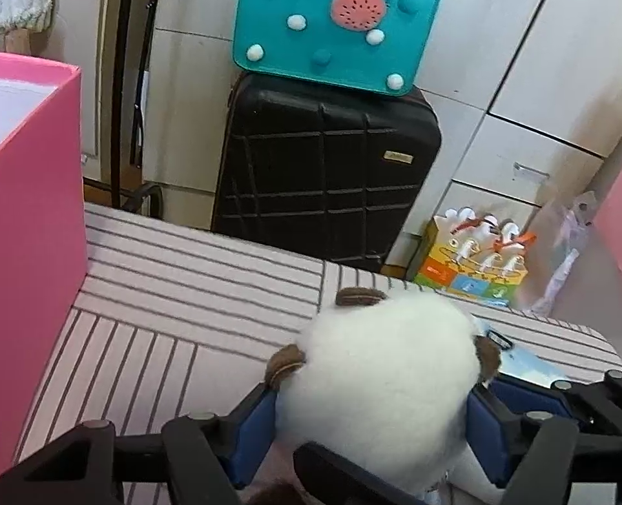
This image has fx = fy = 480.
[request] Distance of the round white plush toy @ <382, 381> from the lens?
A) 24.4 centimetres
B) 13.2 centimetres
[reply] B) 13.2 centimetres
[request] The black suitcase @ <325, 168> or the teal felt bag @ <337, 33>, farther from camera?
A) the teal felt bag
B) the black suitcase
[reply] B) the black suitcase
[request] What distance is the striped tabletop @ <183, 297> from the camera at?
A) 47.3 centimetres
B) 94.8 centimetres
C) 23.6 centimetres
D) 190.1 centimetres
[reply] C) 23.6 centimetres
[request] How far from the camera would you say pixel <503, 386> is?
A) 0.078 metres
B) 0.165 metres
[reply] B) 0.165 metres
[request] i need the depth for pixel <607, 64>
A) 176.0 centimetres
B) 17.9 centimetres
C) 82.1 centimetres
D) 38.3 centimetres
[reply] C) 82.1 centimetres
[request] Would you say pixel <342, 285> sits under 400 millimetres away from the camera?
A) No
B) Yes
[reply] B) Yes
